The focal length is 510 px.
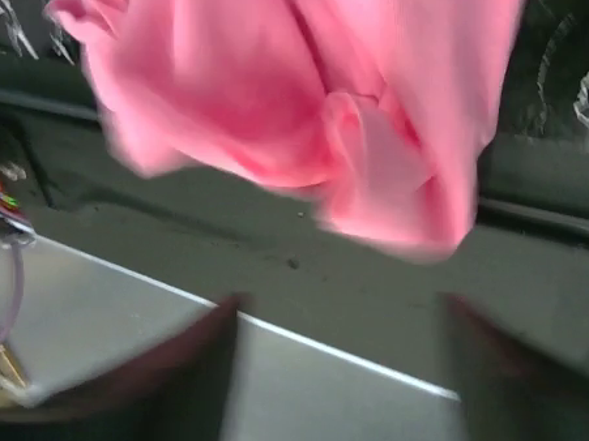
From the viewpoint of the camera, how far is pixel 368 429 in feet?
1.180

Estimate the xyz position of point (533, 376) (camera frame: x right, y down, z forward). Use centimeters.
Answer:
(4.0, 2.6, 8.1)

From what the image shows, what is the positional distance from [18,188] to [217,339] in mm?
399

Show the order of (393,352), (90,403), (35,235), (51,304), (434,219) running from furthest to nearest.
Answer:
(51,304) → (35,235) → (393,352) → (434,219) → (90,403)

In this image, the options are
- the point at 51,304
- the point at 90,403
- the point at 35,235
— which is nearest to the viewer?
the point at 90,403

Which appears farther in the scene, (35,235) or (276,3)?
(35,235)

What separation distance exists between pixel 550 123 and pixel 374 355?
18.1 cm

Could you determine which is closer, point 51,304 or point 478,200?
point 478,200

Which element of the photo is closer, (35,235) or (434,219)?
(434,219)

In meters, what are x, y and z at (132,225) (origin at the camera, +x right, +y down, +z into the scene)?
(-0.116, 0.004, 0.383)

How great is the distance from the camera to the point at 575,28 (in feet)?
0.539

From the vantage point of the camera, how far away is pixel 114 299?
468mm

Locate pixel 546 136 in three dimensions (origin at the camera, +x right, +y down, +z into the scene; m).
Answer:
(0.097, -0.032, 0.188)

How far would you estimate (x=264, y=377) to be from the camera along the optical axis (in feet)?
1.314

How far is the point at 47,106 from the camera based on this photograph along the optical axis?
0.369 m

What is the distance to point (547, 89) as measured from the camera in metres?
0.179

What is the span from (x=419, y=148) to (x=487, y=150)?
0.105 ft

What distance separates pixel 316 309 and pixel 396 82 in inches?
6.60

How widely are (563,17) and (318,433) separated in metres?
0.345

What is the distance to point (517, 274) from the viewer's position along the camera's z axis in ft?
0.736

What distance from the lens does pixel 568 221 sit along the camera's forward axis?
201 mm

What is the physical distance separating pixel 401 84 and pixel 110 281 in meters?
0.342

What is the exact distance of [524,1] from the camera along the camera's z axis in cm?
16.9
